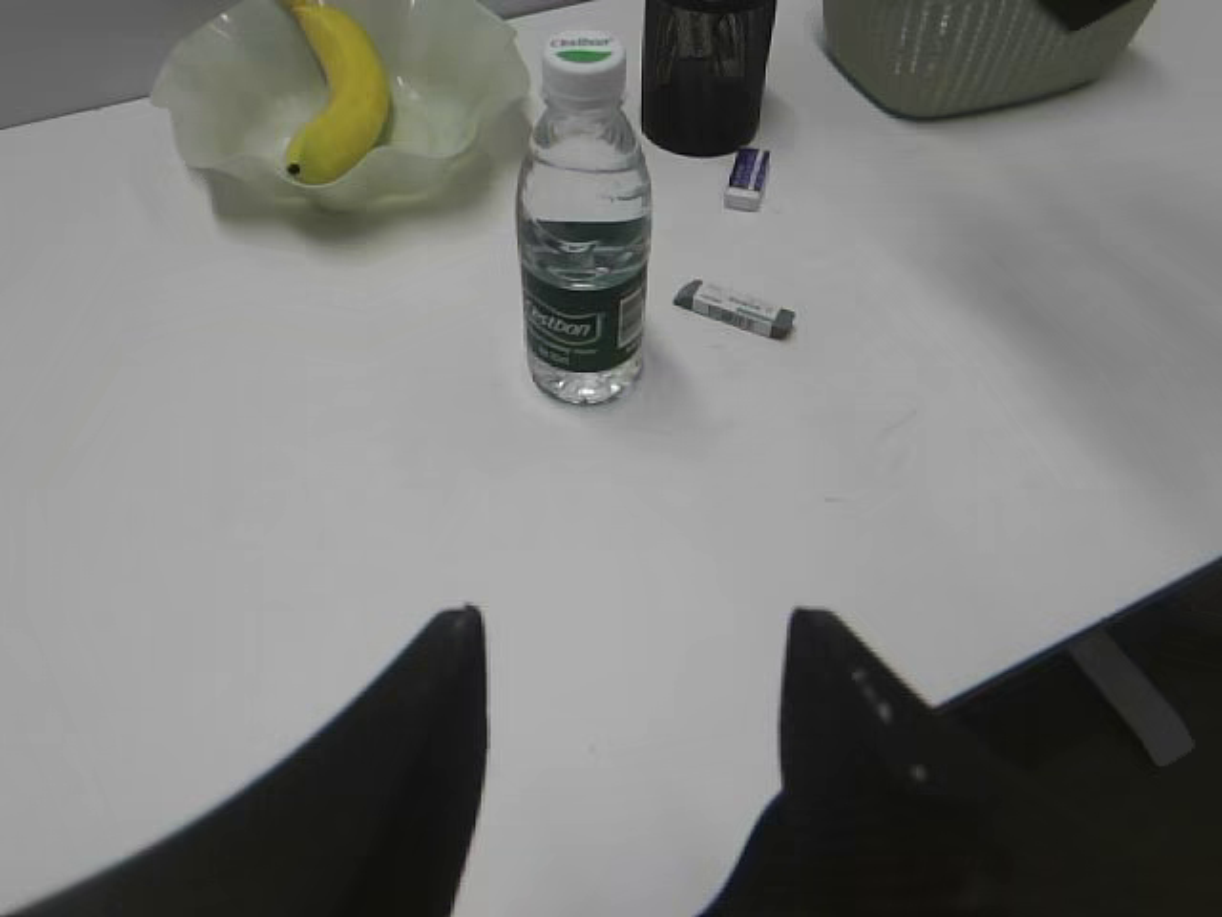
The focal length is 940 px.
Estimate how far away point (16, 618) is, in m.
0.381
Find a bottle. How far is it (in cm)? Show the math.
Position in the image: (583, 230)
Edges: (518, 217), (652, 217)
Size in the image = 652 - 518 = 134 px
Real size ≈ 5.4 cm
Depth = focal length · real size / size in the image = 940 · 5.4 / 134 = 37.9 cm
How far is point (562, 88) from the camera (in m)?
0.346
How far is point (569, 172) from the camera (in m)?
0.358
